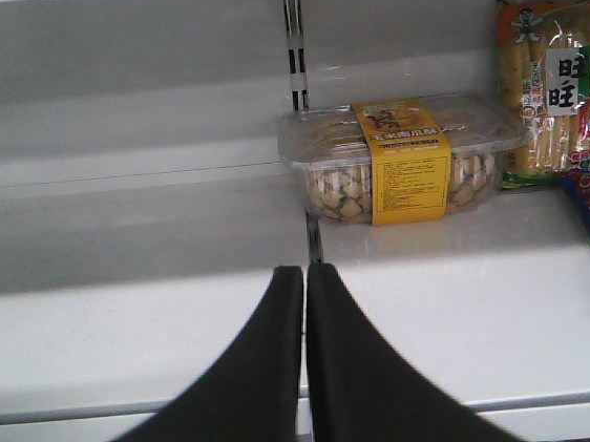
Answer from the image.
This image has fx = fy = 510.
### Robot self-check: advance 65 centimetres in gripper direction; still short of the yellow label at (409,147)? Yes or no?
no

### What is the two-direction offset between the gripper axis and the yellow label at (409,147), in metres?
It's 0.105 metres right and 0.076 metres down.

